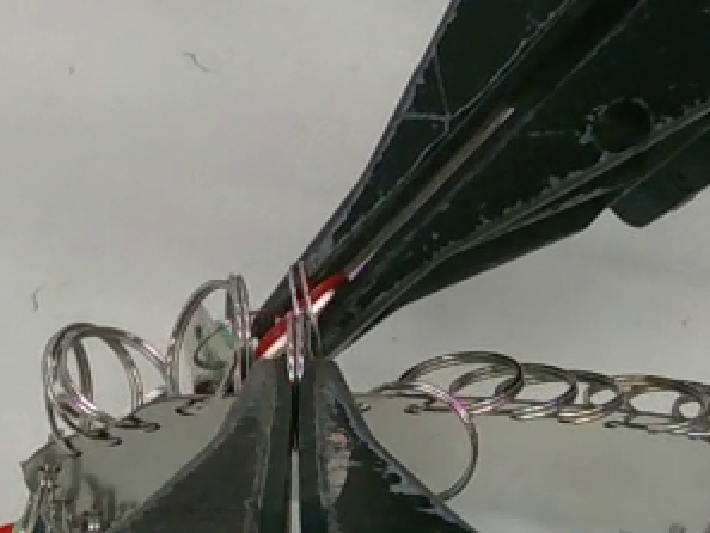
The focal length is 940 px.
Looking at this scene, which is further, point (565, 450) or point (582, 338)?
point (582, 338)

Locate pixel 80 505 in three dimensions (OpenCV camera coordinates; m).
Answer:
(-0.049, 0.043, 0.164)

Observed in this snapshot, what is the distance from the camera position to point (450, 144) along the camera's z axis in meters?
0.156

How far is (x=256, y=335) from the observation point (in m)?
0.170

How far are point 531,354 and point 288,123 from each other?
0.477 feet

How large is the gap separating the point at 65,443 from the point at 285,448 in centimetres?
6.8

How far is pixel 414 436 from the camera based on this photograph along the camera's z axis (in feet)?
0.512

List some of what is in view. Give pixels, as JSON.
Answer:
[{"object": "keyring", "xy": [680, 457]}]

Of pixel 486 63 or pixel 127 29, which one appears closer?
pixel 486 63

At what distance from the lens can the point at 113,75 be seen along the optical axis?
1.371 ft

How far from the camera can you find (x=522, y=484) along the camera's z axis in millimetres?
165

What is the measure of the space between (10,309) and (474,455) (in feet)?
0.792

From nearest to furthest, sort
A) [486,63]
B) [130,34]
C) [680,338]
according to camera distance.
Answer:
[486,63] → [680,338] → [130,34]

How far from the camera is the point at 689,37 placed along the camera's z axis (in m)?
0.132

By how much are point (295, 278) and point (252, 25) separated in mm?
285

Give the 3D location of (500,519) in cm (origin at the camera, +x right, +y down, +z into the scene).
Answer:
(2.6, 4.5, 16.8)

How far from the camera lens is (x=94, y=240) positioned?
0.363 metres

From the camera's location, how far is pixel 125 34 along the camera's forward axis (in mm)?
433
